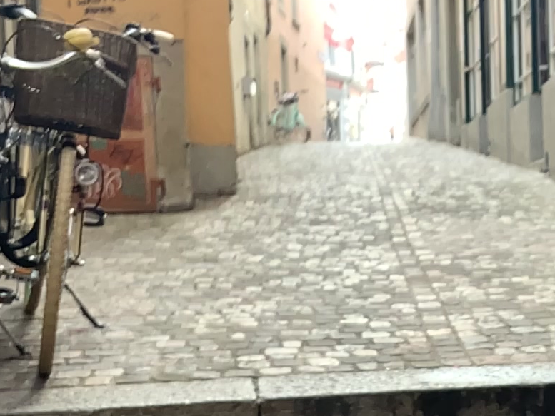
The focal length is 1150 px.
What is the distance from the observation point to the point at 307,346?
3.77 m

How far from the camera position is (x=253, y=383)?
3342 millimetres

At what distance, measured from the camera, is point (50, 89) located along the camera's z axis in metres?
3.49

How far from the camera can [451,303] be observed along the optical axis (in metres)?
4.23

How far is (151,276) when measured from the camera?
190 inches

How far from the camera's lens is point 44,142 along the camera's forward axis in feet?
11.3

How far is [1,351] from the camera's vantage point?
12.6 feet
